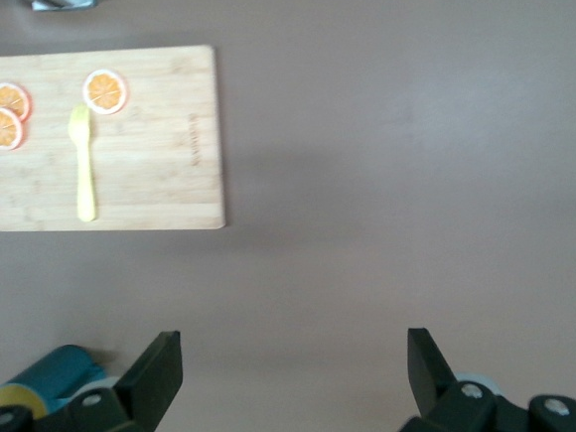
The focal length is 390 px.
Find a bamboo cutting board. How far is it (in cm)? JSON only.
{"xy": [149, 154], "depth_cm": 51.3}
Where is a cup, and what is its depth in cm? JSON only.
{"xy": [45, 380], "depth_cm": 49.9}
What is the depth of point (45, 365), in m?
0.522
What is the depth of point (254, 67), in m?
0.502
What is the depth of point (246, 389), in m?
0.570
